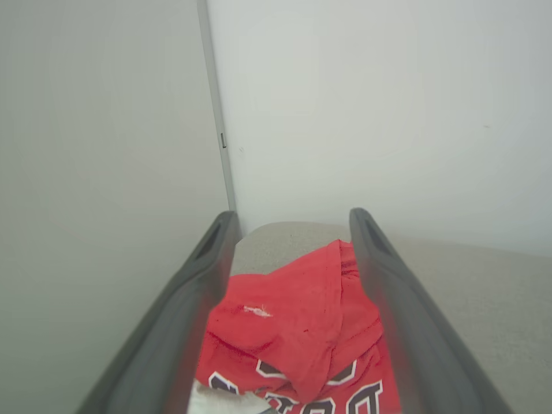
viewer distance to pixel x=292, y=265 (inches) = 13
farther target (the garment near x=291, y=322, pixel x=81, y=96) = pixel x=81, y=96
farther item, pixel x=30, y=335 vs pixel x=90, y=326 = pixel x=90, y=326
farther from lens, pixel x=59, y=253 or pixel x=331, y=17 = pixel x=331, y=17
range the garment near x=291, y=322 to pixel x=382, y=380 (inches) = 3
